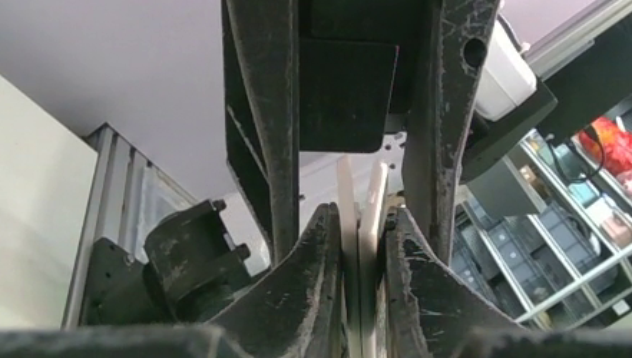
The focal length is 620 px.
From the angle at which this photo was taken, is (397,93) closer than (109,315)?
Yes

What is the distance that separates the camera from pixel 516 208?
1199mm

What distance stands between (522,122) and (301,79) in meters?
0.352

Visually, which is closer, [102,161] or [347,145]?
[347,145]

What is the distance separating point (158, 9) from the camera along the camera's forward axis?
0.745 metres

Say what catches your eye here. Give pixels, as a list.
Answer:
- long pale bag clip (371,288)

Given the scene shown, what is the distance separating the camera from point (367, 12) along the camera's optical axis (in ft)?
0.660

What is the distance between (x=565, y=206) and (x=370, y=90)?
435.3 centimetres

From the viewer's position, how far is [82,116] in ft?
2.636

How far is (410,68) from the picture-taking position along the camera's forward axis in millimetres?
215

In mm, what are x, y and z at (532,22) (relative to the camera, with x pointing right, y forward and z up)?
(300, 819, 217)

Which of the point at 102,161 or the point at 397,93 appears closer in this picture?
the point at 397,93

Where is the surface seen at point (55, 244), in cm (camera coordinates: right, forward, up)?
(-23.9, 59.5, -5.9)

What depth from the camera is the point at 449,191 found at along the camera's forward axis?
0.182 m

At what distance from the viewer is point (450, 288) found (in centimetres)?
9.1

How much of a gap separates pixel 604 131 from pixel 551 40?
3802mm

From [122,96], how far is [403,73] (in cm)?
64.8

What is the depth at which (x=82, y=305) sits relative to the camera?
1.856ft
